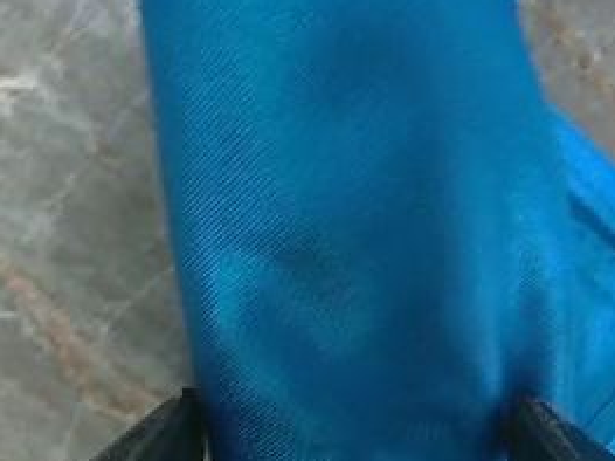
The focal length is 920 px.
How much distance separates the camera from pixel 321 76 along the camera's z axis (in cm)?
12.4

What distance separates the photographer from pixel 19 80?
0.14 meters

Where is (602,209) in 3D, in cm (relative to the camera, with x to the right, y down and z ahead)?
(5.1, -0.4, 15.7)

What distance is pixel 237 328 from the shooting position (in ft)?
0.43

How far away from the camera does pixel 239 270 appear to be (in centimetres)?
12.9

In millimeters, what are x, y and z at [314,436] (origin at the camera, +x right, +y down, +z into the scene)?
(1, 30, 132)

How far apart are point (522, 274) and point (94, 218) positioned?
0.07 m

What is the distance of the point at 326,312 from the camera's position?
13.0 centimetres

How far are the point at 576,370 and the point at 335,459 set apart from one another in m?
0.05

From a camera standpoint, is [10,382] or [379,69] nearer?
[379,69]

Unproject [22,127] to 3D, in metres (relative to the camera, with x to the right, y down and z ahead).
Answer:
(-0.041, -0.015, 0.137)

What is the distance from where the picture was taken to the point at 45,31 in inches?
5.30

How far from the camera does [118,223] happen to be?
0.14 metres

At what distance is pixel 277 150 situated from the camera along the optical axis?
0.12 meters

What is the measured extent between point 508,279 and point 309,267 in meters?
0.03

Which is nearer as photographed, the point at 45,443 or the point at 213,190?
the point at 213,190

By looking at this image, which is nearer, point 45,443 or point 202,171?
point 202,171

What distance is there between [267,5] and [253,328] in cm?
4.4

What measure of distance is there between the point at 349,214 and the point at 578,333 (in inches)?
2.09

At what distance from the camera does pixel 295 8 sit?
0.12 metres

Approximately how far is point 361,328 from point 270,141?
29 mm
